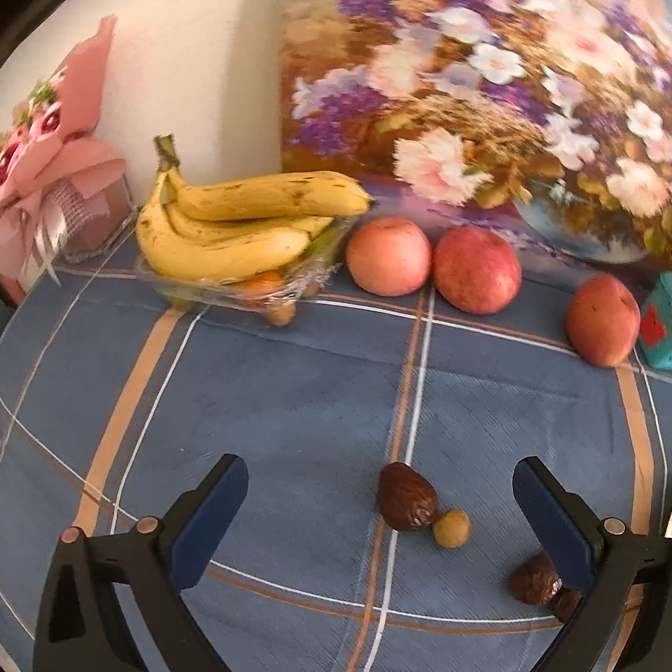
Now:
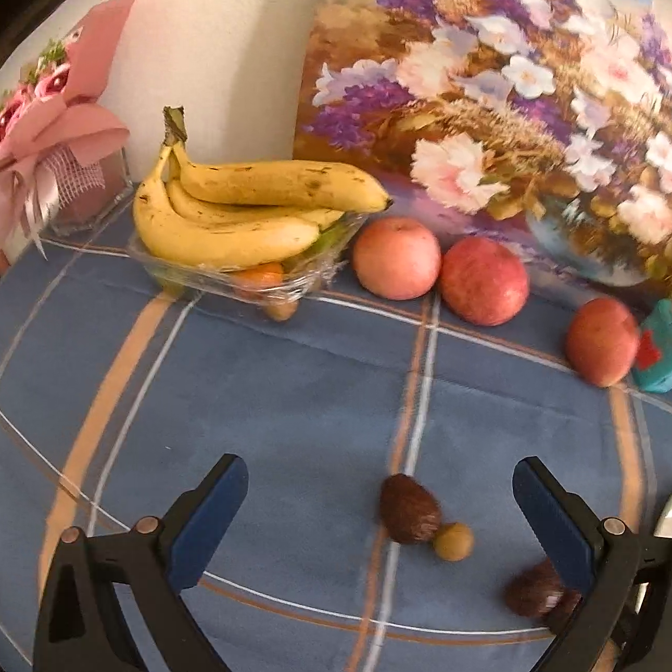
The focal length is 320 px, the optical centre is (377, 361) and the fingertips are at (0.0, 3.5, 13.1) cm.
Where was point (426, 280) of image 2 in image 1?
[417, 275]
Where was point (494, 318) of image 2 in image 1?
[488, 306]
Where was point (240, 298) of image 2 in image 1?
[240, 307]
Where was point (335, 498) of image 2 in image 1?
[336, 489]
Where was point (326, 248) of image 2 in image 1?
[315, 253]
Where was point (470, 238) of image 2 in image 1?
[459, 230]
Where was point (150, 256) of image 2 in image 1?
[156, 276]
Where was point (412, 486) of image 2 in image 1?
[406, 474]
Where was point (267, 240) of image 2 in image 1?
[259, 251]
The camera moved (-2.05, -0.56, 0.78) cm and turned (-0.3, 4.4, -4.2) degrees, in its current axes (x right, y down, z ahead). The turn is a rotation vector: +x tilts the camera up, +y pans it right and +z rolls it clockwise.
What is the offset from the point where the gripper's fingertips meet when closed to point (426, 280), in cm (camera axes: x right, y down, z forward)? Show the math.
Same point in image 1: (417, 275)
Lens distortion: small
Without the rotation = (417, 275) rotated by (0.3, -4.4, 4.2) degrees = (398, 276)
Shift in x = 398 - 426 = -28 px
Pixels from centre = 398 - 377 = 21 px
Depth = (focal length * move right - pixels from centre * move ahead) / shift = (320 * (-2.05) - 21 * 0.78) / (-28) = (-656 - 16.38) / (-28) = -672.38 / (-28) = 24.0 cm
Right of the camera ≈ 3.8 cm
Down from the camera ≈ -6.2 cm
From the fingertips = (right, down, depth) - fingertips = (3.8, -6.2, 24.0) - (0.0, 3.5, 13.1) = (3.8, -9.7, 10.9) cm
Between the fingers? no
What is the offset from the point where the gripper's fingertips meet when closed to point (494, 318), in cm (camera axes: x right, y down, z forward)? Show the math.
Same point in image 1: (488, 306)
Lens distortion: small
Without the rotation = (488, 306) rotated by (0.3, -4.4, 4.2) degrees = (465, 313)
Shift in x = 465 - 494 = -29 px
Pixels from centre = 465 - 377 = 88 px
Depth = (focal length * move right - pixels from centre * move ahead) / shift = (320 * (-2.05) - 88 * 0.78) / (-29) = (-656 - 68.64) / (-29) = -724.64 / (-29) = 25.0 cm
Right of the camera ≈ 9.7 cm
Down from the camera ≈ -3.6 cm
From the fingertips = (right, down, depth) - fingertips = (9.7, -3.6, 25.0) - (0.0, 3.5, 13.1) = (9.7, -7.1, 11.9) cm
Between the fingers? no
